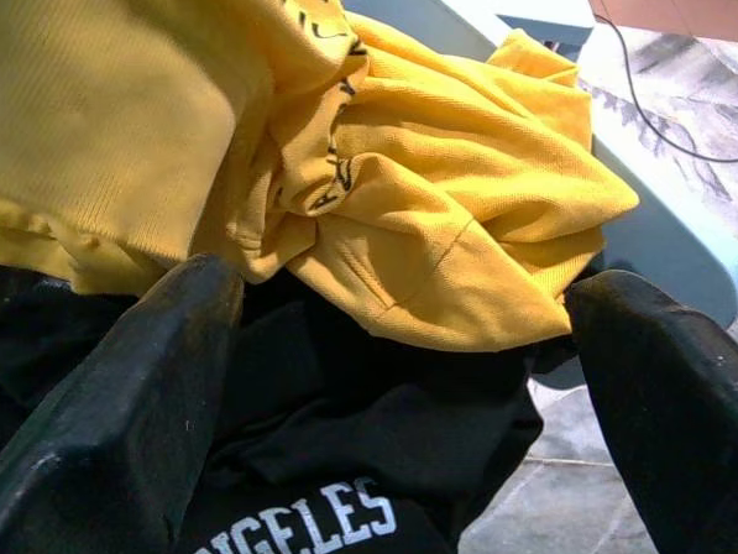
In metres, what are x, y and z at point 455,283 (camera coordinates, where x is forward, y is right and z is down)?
(0.209, 0.035, 0.003)

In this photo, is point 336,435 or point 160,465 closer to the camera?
point 160,465

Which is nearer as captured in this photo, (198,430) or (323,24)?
(198,430)

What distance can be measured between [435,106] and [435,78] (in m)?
0.026

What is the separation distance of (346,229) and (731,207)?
1280mm

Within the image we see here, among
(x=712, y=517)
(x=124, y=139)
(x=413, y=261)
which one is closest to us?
(x=712, y=517)

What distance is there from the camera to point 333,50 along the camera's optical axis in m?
0.190

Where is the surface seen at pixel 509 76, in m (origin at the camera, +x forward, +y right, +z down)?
(0.280, 0.079, -0.112)

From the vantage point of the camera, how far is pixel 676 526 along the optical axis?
0.233 ft

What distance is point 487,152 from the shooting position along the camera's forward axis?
22.5 cm

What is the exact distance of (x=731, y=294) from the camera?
272 millimetres

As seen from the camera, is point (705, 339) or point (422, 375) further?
point (422, 375)

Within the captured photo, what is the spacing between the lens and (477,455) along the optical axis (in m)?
0.233

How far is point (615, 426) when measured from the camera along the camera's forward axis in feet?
0.280

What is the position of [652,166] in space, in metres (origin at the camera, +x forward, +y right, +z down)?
(0.292, 0.164, -0.064)

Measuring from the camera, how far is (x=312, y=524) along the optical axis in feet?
0.689

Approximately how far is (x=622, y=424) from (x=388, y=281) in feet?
0.473

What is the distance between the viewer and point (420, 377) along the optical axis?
23.9 cm

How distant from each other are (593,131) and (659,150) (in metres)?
1.115

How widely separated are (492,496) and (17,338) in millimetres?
241

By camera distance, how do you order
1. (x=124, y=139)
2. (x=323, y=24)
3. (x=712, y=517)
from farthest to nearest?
(x=323, y=24)
(x=124, y=139)
(x=712, y=517)

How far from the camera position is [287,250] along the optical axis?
0.726 ft

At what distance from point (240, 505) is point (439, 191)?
0.511 ft
